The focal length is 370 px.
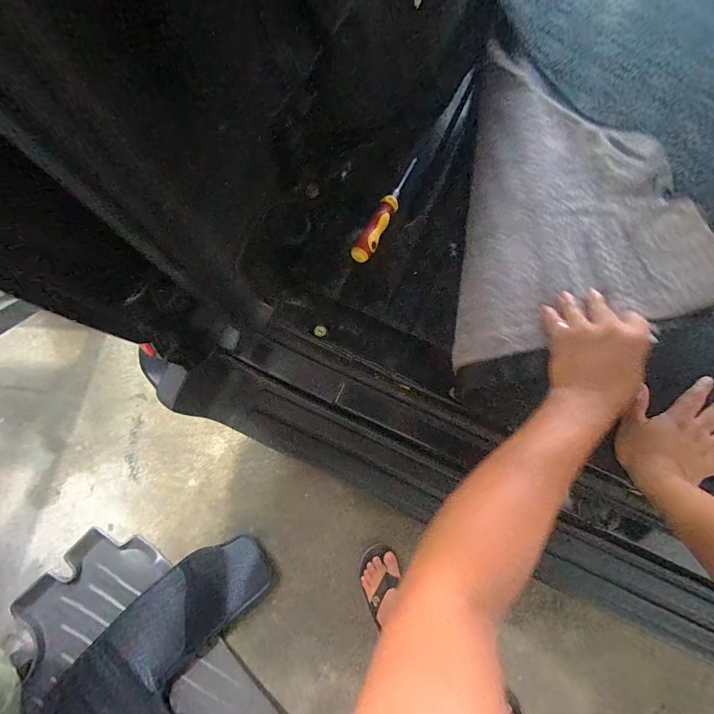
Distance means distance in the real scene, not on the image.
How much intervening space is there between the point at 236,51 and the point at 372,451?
0.612m

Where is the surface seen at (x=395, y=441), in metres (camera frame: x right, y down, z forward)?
(0.064, 0.142, 0.619)

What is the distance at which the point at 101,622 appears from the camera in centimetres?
103.0

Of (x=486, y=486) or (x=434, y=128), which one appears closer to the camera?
(x=486, y=486)

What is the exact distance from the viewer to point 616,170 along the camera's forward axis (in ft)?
1.636

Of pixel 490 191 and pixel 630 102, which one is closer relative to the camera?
pixel 490 191

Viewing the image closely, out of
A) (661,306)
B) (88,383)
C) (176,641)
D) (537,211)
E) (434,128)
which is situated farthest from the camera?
(88,383)

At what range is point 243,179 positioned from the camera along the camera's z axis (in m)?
0.536

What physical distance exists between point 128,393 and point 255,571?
651 millimetres

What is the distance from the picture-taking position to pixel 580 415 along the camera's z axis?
370mm

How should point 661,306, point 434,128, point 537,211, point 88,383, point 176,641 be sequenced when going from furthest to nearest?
point 88,383 > point 176,641 > point 434,128 > point 537,211 > point 661,306

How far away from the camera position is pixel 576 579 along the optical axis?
2.040 ft

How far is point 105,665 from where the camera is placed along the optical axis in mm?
1011

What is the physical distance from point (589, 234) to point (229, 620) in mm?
1236

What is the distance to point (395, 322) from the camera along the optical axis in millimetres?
543

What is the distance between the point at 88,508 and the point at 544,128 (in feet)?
4.724

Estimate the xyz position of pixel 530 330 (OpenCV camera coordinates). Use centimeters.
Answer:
(22.0, -3.4, 46.8)

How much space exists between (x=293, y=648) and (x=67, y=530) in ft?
2.432

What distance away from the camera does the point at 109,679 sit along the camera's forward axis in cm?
101.0

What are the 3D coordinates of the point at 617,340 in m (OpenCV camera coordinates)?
(0.270, -0.017, 0.382)

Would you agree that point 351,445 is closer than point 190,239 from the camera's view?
No

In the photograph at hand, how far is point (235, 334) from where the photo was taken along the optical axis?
22.25 inches

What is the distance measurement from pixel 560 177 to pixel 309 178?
36.1 centimetres
